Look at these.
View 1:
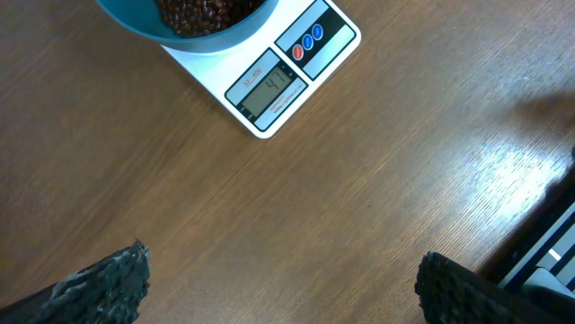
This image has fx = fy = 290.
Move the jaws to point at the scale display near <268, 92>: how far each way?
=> left: 0.8 inches and up: 0.2 inches
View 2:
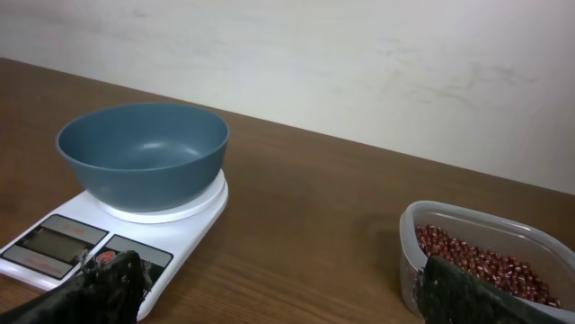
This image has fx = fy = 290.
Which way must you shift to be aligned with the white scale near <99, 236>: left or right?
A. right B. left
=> B. left
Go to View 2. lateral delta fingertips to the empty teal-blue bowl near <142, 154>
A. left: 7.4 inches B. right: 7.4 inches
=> A. left: 7.4 inches
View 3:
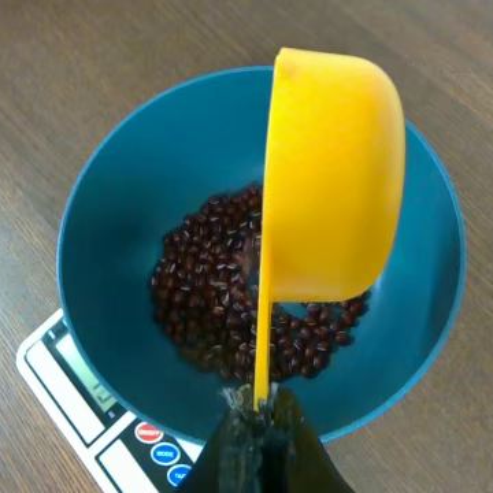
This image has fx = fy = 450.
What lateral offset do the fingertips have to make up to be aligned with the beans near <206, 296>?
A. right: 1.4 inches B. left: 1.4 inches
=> B. left: 1.4 inches
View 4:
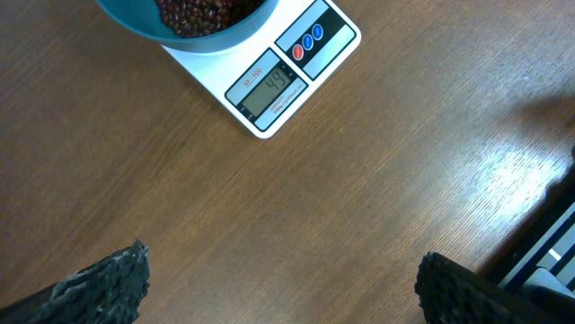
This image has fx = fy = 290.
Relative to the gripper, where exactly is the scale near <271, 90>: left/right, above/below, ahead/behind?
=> left: 0.7 inches, up: 0.3 inches and forward: 8.9 inches
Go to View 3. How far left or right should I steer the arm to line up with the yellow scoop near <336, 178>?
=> right: 0.6 inches
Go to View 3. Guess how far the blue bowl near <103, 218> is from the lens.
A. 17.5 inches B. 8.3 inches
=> B. 8.3 inches
